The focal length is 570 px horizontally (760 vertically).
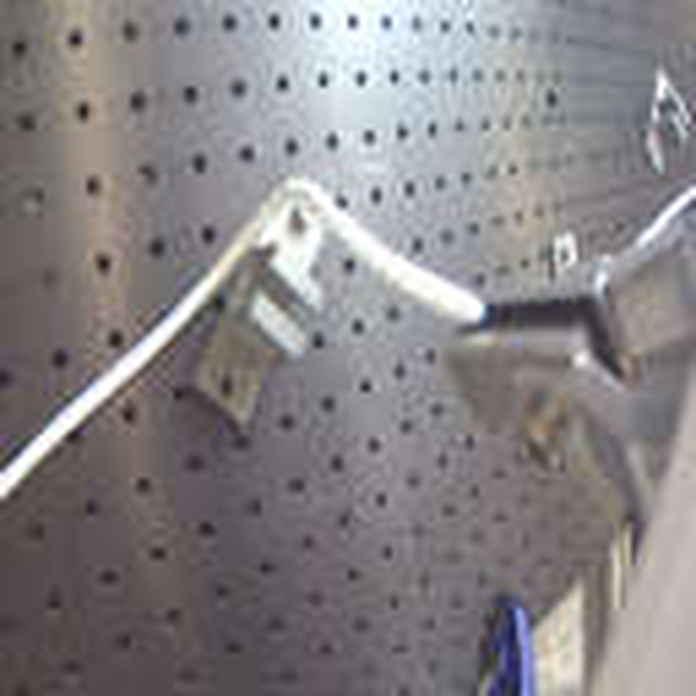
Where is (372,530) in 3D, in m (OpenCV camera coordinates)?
(0.011, 0.073, 0.307)

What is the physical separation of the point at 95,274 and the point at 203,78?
0.083 m

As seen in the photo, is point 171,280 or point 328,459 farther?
point 328,459

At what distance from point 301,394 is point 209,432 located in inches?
1.97

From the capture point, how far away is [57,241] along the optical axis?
20.7 cm

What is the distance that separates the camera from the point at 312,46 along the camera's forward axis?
0.276 meters

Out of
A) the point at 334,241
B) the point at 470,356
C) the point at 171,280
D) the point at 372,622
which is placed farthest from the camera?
the point at 372,622

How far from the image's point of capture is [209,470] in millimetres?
250

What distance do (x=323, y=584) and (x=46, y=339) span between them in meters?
0.165

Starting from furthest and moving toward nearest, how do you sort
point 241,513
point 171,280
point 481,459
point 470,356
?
1. point 481,459
2. point 241,513
3. point 171,280
4. point 470,356

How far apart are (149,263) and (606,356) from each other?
0.611ft

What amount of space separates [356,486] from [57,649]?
0.531ft

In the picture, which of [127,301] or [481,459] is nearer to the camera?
[127,301]

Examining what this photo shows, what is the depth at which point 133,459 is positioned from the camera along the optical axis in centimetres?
22.9

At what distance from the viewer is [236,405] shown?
0.833 feet

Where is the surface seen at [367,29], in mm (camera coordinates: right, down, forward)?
(8, -134, 296)

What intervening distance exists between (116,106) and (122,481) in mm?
119

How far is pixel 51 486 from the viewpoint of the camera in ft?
0.682

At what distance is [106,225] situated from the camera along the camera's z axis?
0.219 m

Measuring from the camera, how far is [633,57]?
49.5cm

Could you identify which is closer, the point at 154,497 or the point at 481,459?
the point at 154,497

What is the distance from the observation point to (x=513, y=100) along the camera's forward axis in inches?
14.69

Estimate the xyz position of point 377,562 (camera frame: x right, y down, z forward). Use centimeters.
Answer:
(1.4, 8.8, 31.0)
